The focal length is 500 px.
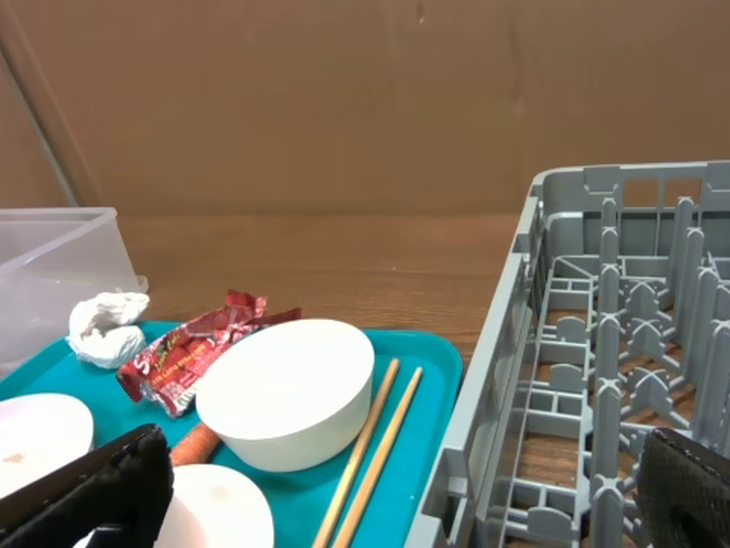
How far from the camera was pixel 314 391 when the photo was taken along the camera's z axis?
0.325m

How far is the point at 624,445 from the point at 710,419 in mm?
47

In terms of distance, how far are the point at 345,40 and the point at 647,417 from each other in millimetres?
523

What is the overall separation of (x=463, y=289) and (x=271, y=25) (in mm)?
423

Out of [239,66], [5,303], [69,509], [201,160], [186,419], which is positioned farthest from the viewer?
[201,160]

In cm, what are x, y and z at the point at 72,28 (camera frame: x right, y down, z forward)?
(-43.9, -37.0, 77.1)

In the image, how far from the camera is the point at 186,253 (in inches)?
27.85

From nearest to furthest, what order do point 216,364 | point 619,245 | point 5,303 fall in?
point 216,364
point 619,245
point 5,303

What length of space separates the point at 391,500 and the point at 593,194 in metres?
0.306

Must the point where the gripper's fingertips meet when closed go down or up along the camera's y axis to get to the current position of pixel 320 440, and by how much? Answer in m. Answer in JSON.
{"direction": "down", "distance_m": 0.065}

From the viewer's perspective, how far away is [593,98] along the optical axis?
51.5 cm

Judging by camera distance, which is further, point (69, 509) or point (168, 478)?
point (168, 478)

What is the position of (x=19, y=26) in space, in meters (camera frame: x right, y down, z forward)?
(-0.543, -0.389, 0.814)

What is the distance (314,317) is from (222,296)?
0.449ft

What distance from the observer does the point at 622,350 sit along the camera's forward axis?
34.7 cm

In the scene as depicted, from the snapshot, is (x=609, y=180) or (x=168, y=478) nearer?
(x=168, y=478)

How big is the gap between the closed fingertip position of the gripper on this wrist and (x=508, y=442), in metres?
0.184

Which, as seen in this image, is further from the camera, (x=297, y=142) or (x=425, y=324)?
(x=297, y=142)

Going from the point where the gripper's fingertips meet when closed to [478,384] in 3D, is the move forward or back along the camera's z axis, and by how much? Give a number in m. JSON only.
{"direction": "forward", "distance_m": 0.118}

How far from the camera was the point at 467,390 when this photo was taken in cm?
21.1

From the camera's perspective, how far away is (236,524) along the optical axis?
240mm

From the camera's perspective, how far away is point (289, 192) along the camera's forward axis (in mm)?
751

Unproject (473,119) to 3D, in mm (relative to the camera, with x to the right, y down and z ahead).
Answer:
(131, -185, 581)

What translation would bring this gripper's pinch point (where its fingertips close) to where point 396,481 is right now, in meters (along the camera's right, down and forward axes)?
(0.012, 0.091, 0.202)

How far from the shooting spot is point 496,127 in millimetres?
574

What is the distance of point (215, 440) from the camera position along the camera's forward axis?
1.126 feet

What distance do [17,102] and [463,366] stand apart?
2.992 ft
